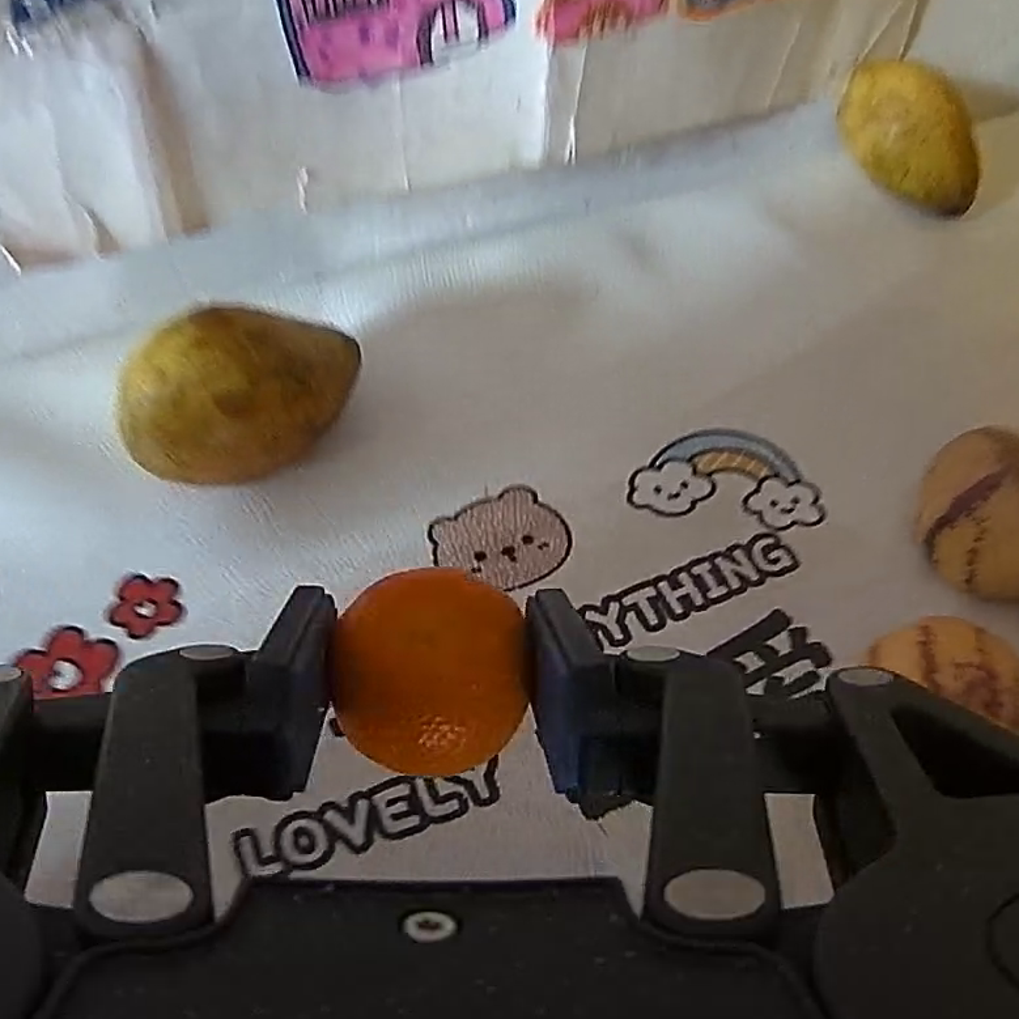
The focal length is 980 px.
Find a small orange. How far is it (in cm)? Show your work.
Position in the image: (429, 656)
Endpoints: (429, 568), (429, 775)
Apparent size = 775 - 568 = 207 px
Real size: about 2.9 cm
Depth = focal length * real size / apparent size = 980 * 2.9 / 207 = 13.7 cm
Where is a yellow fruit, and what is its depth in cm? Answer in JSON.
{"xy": [901, 113], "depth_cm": 35.6}
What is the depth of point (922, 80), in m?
0.354
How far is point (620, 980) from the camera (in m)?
0.049
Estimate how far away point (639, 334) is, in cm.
33.0
